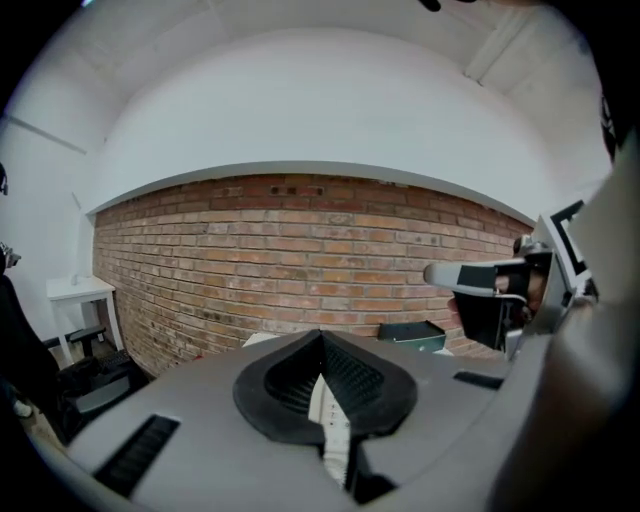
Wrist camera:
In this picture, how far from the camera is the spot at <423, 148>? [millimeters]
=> 465 mm
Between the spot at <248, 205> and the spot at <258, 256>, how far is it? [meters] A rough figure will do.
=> 0.23 m
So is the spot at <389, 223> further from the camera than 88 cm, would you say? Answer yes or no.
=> no
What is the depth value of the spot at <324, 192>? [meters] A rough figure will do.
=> 0.61 m
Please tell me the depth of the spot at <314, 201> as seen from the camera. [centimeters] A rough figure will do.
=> 61 cm
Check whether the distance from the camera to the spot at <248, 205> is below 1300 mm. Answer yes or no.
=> yes
